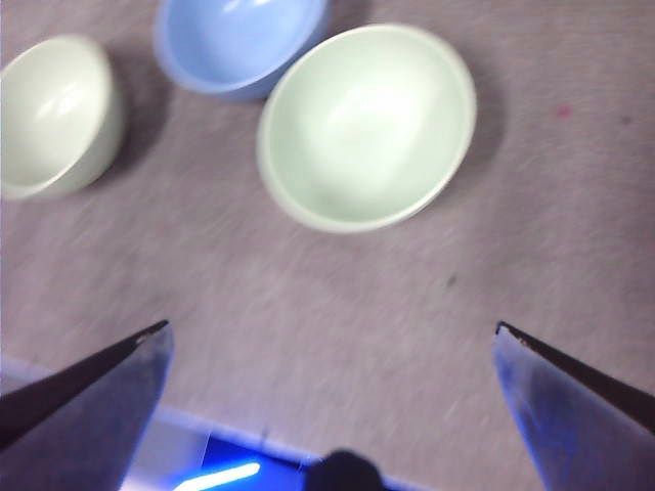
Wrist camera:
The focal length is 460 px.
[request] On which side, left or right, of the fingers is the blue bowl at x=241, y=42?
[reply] left
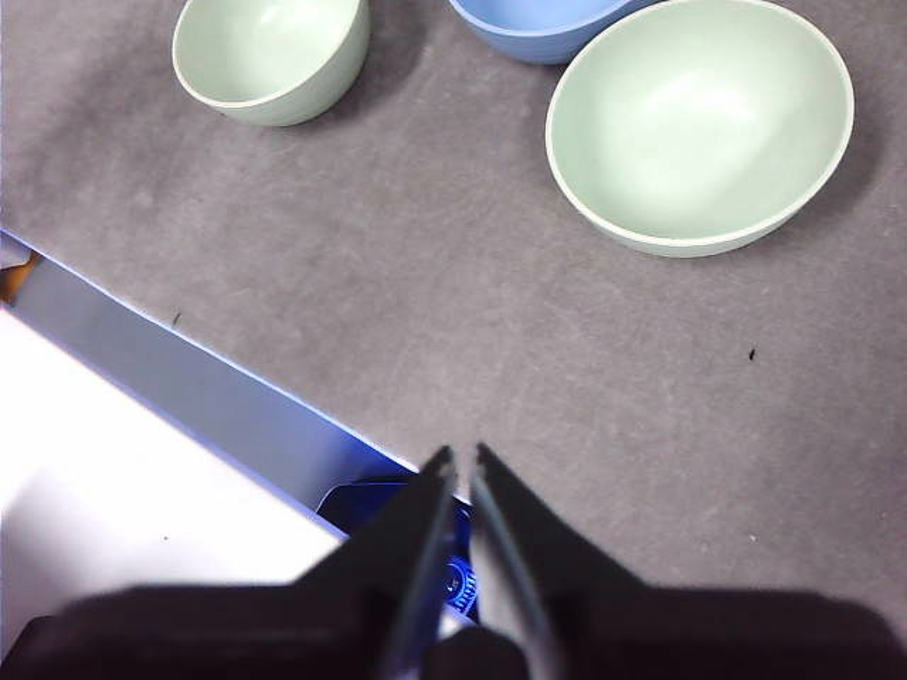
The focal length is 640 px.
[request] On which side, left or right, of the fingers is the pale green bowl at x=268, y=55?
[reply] left
